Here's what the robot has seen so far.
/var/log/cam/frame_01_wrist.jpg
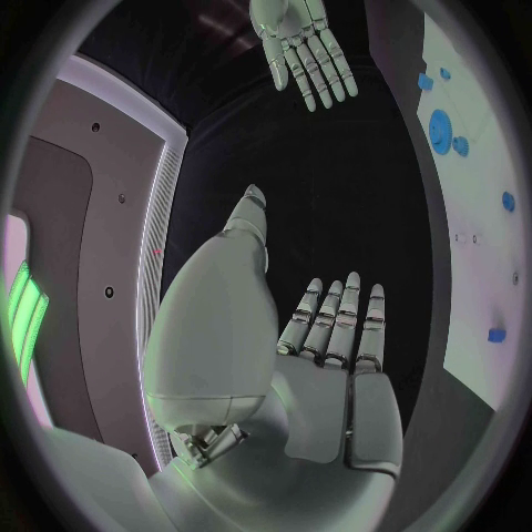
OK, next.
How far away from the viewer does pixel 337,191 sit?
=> I'd estimate 500mm.
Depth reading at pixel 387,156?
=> It's 405mm away.
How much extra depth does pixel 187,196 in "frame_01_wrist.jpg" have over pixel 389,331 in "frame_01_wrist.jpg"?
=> The gap is 686mm.
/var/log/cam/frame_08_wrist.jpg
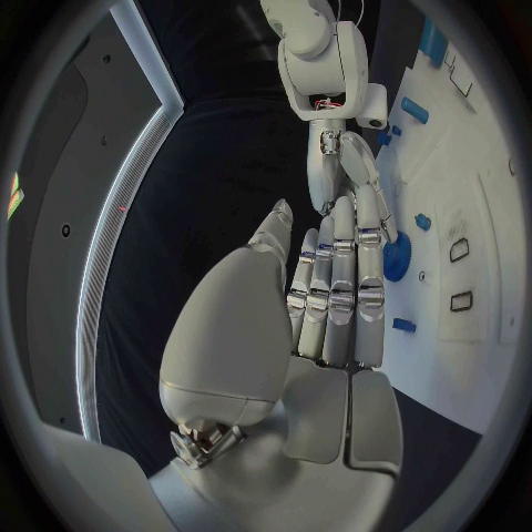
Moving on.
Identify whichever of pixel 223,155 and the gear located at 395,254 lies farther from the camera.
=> pixel 223,155
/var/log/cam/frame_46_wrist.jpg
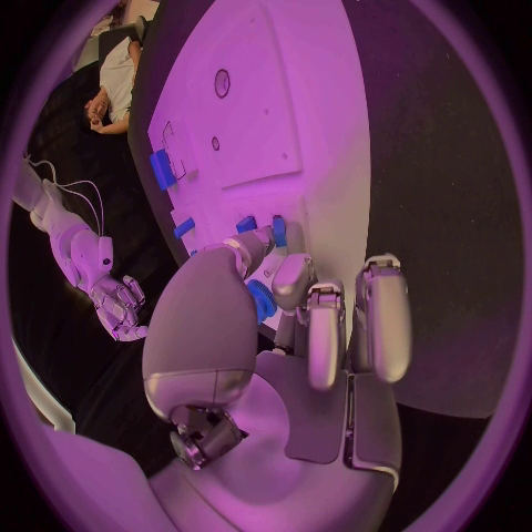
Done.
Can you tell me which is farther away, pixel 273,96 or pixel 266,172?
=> Pixel 266,172 is further.
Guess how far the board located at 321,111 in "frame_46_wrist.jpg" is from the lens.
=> I'd estimate 78mm.
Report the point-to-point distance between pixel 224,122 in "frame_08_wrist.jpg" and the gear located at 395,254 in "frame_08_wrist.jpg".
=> I get 1182mm.
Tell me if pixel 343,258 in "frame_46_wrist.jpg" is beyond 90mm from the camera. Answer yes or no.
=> yes
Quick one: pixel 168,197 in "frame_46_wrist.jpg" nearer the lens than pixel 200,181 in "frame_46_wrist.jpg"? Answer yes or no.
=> no
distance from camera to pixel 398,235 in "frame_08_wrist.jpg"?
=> 173mm.
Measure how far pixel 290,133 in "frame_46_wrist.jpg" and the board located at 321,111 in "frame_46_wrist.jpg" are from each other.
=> My estimate is 26mm.
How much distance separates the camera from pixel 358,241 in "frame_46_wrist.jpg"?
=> Close to 111mm.
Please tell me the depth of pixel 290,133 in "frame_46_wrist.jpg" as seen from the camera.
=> Estimated at 93mm.
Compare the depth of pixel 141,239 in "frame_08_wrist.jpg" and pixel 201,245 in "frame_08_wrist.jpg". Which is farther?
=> Pixel 141,239 in "frame_08_wrist.jpg" sits farther back.
